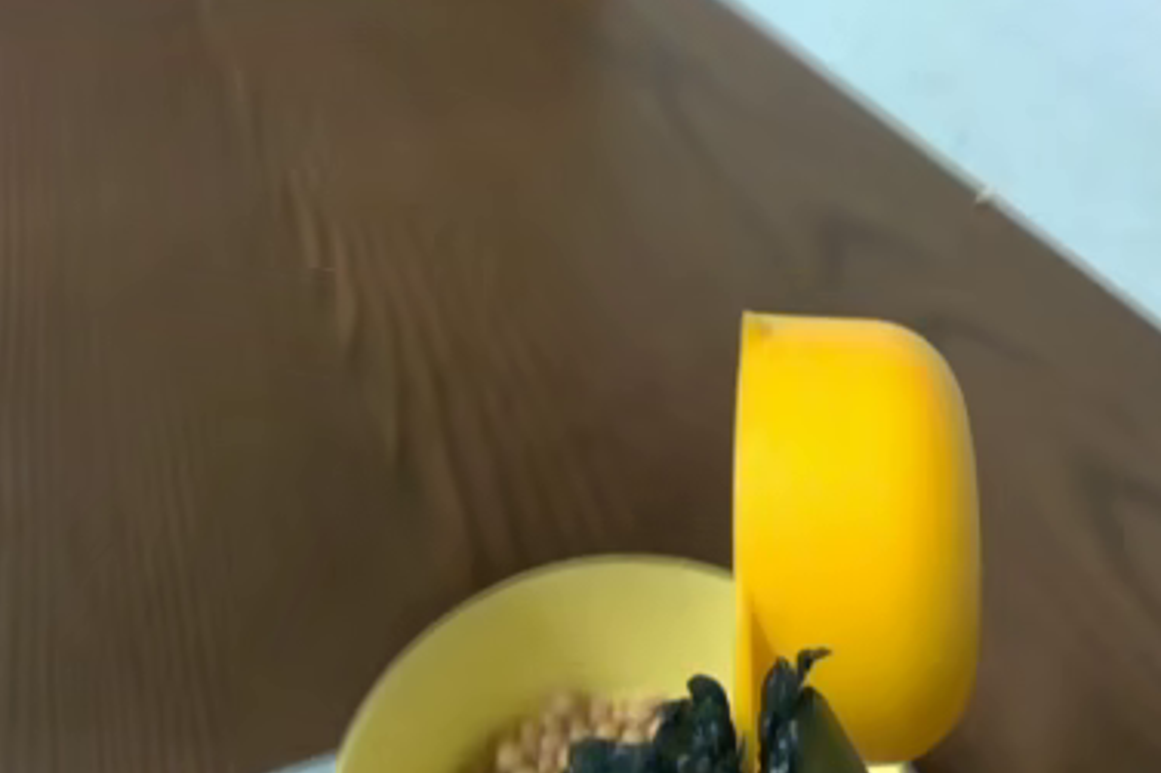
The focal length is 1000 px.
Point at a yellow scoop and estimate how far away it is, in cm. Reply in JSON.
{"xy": [857, 472], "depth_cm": 11.6}
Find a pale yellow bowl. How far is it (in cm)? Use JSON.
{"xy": [602, 626], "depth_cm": 25.6}
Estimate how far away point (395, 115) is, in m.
0.588
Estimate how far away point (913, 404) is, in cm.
12.2
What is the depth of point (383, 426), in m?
0.397
